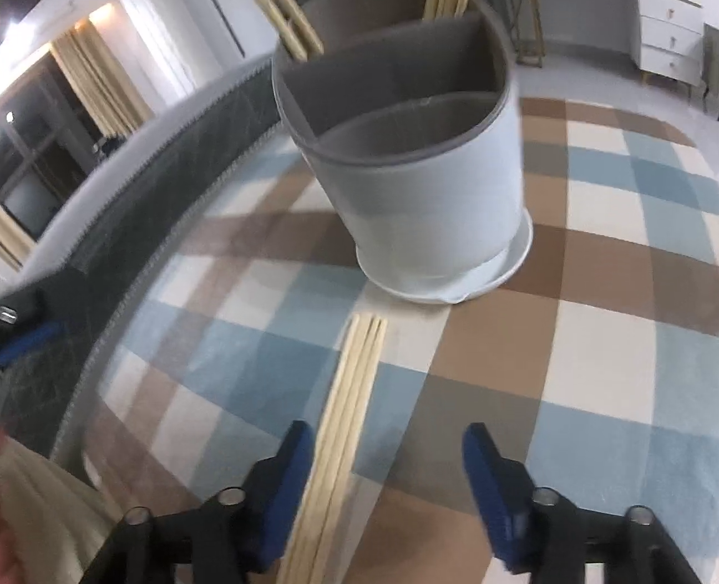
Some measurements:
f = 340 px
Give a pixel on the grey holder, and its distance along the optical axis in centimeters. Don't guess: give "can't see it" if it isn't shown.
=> x=415, y=178, 13 centimeters
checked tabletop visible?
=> Yes.
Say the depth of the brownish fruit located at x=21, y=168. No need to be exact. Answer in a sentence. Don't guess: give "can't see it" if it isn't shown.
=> can't see it
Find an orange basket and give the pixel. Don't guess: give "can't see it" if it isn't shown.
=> can't see it
